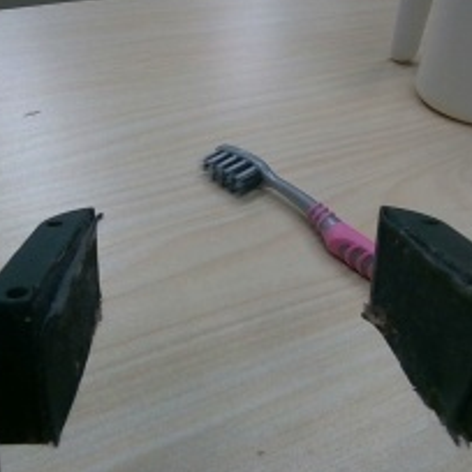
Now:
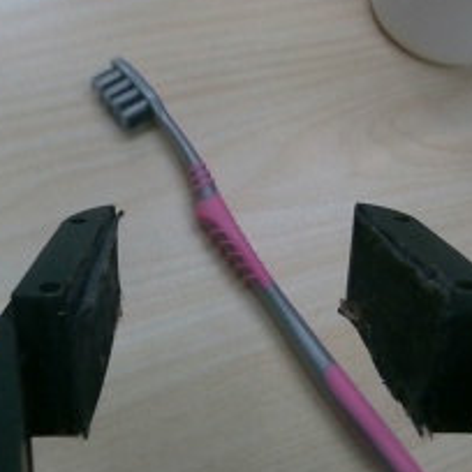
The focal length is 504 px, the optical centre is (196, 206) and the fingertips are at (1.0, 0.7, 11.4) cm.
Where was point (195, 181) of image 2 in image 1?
[316, 218]
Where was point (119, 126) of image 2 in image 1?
[233, 194]
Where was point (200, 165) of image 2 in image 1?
[316, 205]
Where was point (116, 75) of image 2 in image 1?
[224, 154]
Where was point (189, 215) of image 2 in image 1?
[319, 249]
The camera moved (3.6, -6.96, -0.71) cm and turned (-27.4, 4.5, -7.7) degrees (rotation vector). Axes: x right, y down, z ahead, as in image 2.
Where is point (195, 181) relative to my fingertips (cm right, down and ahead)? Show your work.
Match in image 1: (316, 218)
Lens distortion: small
With the camera's turn undone = (316, 218) rotated by (27.4, -4.5, 7.7) degrees = (299, -22)
Shift in y = -22 − 181 = -203 px
Pixels from centre = -22 − 206 = -228 px
Depth = (focal length × move down − pixels from centre × move ahead) / shift = (504 × (-6.96) − (-228) × (-0.71)) / (-203) = (-3507.84 − 161.88) / (-203) = -3669.72 / (-203) = 18.1 cm
Right of the camera = (x − centre x) × depth / focal length = (195 − 196) × 18.1 / 504 = 0.0 cm
Down from the camera = (y − centre y) × depth / focal length = (181 − 206) × 18.1 / 504 = -0.9 cm
From the fingertips = (right, down, depth) − fingertips = (0.0, -0.9, 18.1) − (1.0, 0.7, 11.4) = (-1.0, -1.6, 6.7) cm
If I closed now, would that point be between the fingertips? no
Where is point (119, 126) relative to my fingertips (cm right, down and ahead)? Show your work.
Match in image 1: (233, 194)
Lens distortion: small
With the camera's turn undone = (233, 194) rotated by (27.4, -4.5, 7.7) degrees = (214, -66)
Shift in y = -66 − 126 = -192 px
Pixels from centre = -66 − 206 = -272 px
Depth = (focal length × move down − pixels from centre × move ahead) / shift = (504 × (-6.96) − (-272) × (-0.71)) / (-192) = (-3507.84 − 193.12) / (-192) = -3700.96 / (-192) = 19.3 cm
Right of the camera = (x − centre x) × depth / focal length = (119 − 196) × 19.3 / 504 = -2.9 cm
Down from the camera = (y − centre y) × depth / focal length = (126 − 206) × 19.3 / 504 = -3.1 cm
From the fingertips = (right, down, depth) − fingertips = (-2.9, -3.1, 19.3) − (1.0, 0.7, 11.4) = (-3.9, -3.8, 7.9) cm
If I closed now, would that point be between the fingertips? no
